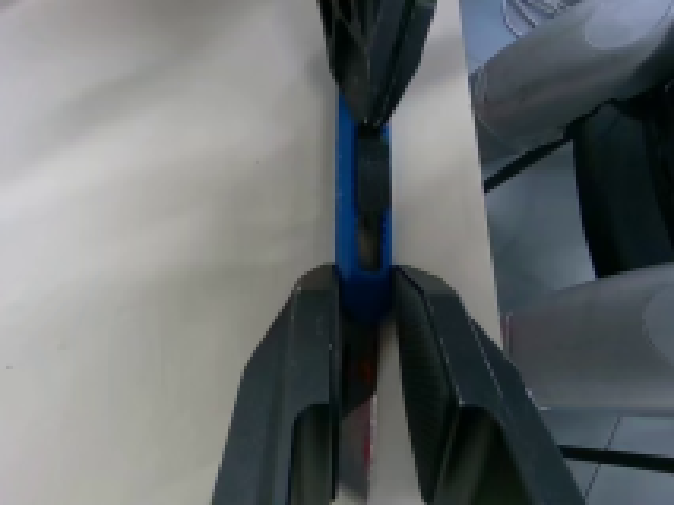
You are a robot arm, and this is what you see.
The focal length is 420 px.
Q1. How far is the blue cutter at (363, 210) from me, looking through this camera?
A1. 3.8 inches

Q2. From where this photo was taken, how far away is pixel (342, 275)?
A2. 3.8 inches

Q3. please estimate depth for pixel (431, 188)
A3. 5.0 inches

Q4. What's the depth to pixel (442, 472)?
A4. 2.6 inches

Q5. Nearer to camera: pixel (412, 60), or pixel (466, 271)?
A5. pixel (412, 60)

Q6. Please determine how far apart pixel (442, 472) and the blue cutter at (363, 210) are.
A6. 2.2 inches

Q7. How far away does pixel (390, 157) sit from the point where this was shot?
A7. 3.9 inches

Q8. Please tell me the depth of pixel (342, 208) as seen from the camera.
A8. 3.9 inches

